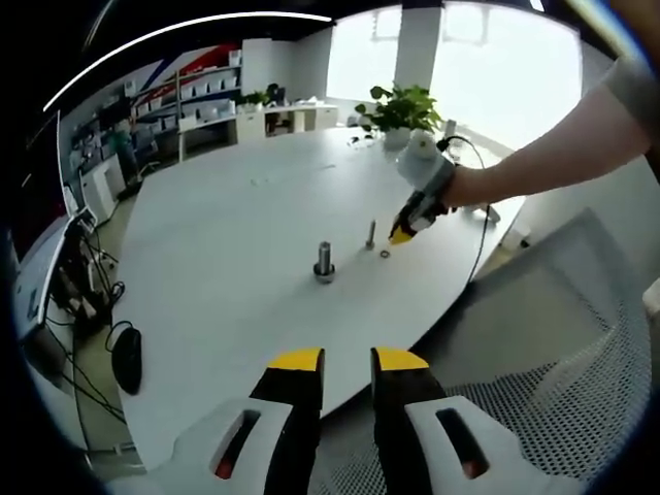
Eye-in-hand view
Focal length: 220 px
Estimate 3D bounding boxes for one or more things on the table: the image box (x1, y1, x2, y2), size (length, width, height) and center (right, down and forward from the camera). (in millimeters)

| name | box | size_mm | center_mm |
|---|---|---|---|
| large metal bolt | [314, 241, 335, 284] | [29, 23, 65] | [-8, 28, 331] |

